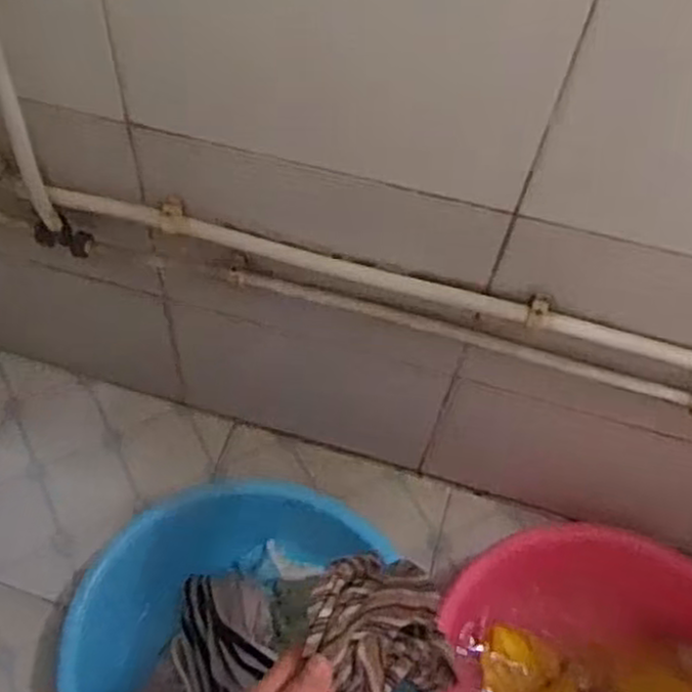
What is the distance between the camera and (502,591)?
87.8 centimetres

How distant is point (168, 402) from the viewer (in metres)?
1.065

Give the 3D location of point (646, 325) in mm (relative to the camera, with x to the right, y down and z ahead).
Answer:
(253, -17, 703)

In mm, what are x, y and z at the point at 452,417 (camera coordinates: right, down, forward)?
(128, 87, 980)

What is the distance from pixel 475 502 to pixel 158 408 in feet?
1.419

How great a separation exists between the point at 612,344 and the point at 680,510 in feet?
1.137

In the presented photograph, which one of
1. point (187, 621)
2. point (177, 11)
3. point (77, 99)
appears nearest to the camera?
point (177, 11)

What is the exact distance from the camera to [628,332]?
0.710m

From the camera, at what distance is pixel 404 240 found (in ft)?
2.383

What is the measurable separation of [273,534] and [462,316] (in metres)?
0.355

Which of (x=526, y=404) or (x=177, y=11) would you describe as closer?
(x=177, y=11)

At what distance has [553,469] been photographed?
39.43 inches

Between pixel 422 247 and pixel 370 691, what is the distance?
0.406 metres

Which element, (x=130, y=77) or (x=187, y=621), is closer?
(x=130, y=77)

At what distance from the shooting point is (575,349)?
29.01 inches

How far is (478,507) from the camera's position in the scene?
101.6 centimetres

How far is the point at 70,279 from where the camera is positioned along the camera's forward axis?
95.7 cm

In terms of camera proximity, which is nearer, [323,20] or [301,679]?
[301,679]

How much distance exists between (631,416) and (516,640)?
28.6 centimetres

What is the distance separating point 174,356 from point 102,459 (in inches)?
6.81

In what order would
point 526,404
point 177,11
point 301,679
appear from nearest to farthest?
1. point 301,679
2. point 177,11
3. point 526,404

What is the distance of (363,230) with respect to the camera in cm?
74.2

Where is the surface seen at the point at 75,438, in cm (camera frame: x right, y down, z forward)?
(-36.5, 12.5, 104.0)
